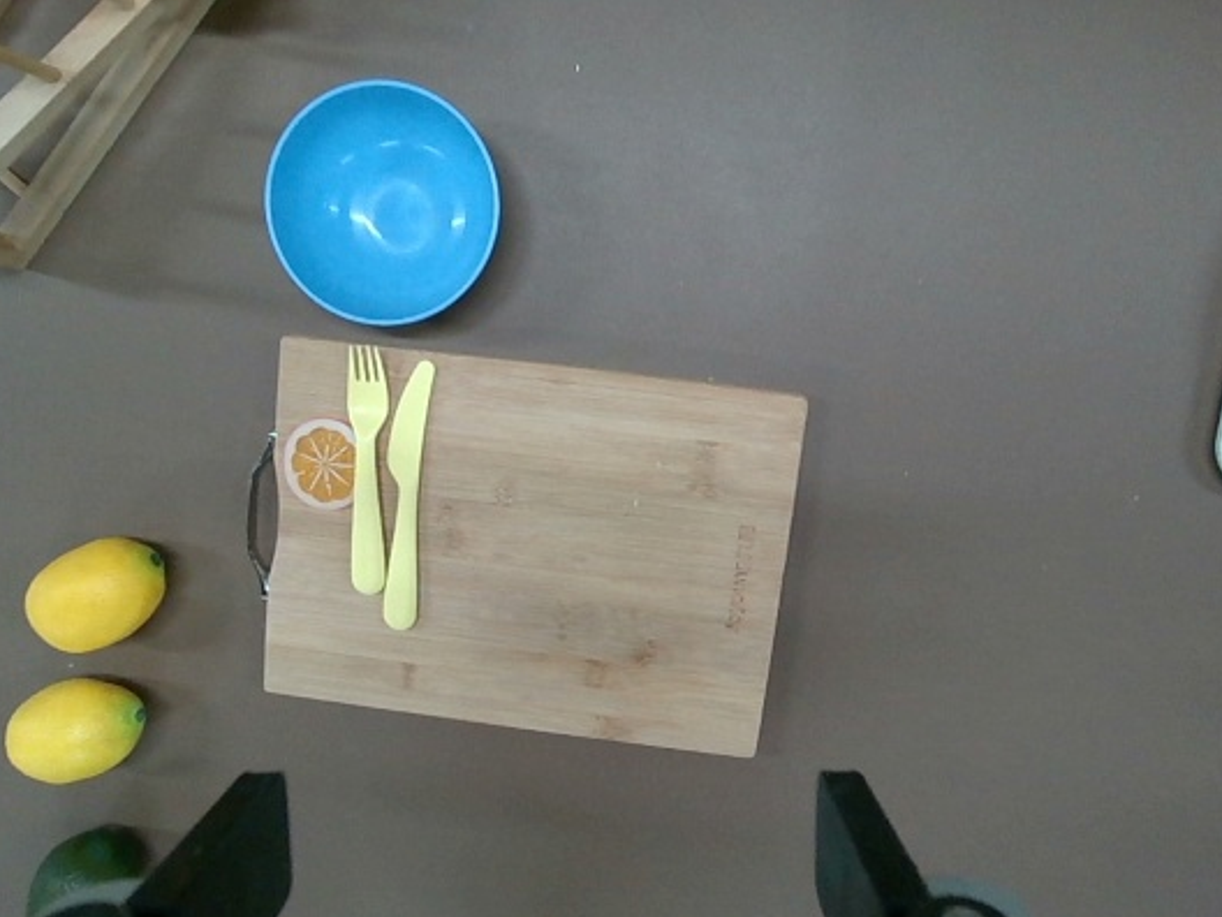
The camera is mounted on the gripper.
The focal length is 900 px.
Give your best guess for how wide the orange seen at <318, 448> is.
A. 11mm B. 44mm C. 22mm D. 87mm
B
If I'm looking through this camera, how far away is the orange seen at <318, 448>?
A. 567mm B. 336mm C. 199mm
A
